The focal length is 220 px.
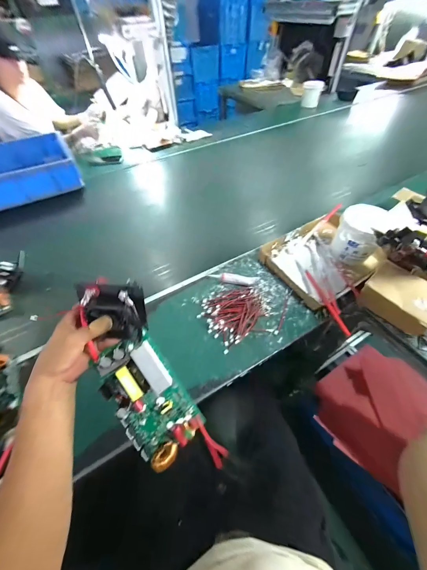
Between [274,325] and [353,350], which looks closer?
[274,325]

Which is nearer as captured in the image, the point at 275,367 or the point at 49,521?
the point at 49,521

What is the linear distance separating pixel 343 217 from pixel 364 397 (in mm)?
680

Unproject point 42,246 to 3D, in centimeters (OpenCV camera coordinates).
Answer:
(-85.8, -19.4, 111.4)

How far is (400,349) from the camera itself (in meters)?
0.52

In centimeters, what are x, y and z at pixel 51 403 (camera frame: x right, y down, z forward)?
(-21.8, 15.9, 29.8)

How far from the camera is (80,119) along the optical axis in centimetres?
134.4

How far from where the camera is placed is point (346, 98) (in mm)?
1721

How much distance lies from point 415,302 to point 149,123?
1738 mm

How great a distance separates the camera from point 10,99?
1.06 meters

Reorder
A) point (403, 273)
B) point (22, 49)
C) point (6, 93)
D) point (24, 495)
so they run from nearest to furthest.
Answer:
point (24, 495) < point (403, 273) < point (22, 49) < point (6, 93)

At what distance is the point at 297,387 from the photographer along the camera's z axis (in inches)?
42.69

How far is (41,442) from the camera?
0.28 meters

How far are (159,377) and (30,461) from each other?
6.94 inches

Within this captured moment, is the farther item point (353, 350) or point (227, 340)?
point (353, 350)

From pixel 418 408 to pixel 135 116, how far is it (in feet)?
7.10

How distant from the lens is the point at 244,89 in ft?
6.24

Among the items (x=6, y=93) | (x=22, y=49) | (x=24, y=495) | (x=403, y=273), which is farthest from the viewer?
(x=6, y=93)

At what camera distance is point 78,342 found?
1.037 feet

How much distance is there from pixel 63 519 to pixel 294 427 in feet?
3.31

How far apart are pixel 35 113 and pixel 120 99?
57.8 cm

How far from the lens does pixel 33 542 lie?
25.3 centimetres

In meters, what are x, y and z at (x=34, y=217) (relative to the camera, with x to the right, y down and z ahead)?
(-0.830, -0.313, 1.030)
